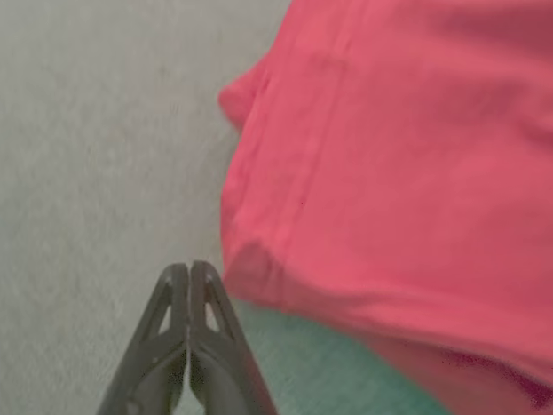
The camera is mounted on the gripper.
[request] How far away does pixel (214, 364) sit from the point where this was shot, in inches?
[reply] I'd say 2.8 in.
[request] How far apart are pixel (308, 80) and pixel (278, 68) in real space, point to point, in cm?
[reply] About 1.1 cm.
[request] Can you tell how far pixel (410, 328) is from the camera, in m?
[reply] Maybe 0.112 m.
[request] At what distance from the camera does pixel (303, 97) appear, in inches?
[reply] Estimated at 5.6 in.
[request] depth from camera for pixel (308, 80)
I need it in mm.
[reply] I'd estimate 145 mm.
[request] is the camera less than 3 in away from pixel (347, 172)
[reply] No
